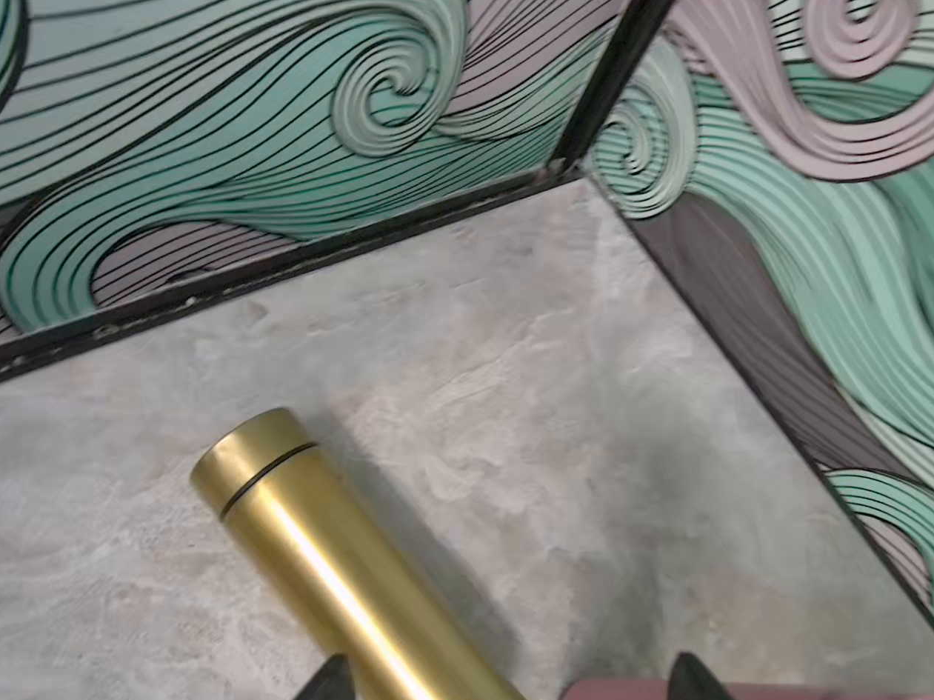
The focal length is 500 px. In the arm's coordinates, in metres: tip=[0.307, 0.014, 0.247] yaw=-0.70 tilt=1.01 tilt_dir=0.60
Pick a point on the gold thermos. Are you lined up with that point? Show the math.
Gold thermos: pixel (362, 604)
Going straight down, the gripper lands at: (347, 670)
Error right in the image ≈ -0.004 m
Error up in the image ≈ 0.028 m
Image right, in the arm's axes = (cos(yaw), sin(yaw)) = (cos(-0.70), sin(-0.70)) = (0.765, -0.644)
Image up, in the arm's axes = (-sin(yaw), cos(yaw)) = (0.644, 0.765)
Move = error right × image right + error up × image up = -0.004 × (0.765, -0.644) + 0.028 × (0.644, 0.765) = (0.015, 0.024) m
Goal = tip + move = (0.307, 0.014) + (0.015, 0.024) = (0.322, 0.038) m
Length of the move = √(0.015² + 0.024²) = 0.028 m
Lined up (within 0.02 m)? 0.028 ≥ 0.02, so no
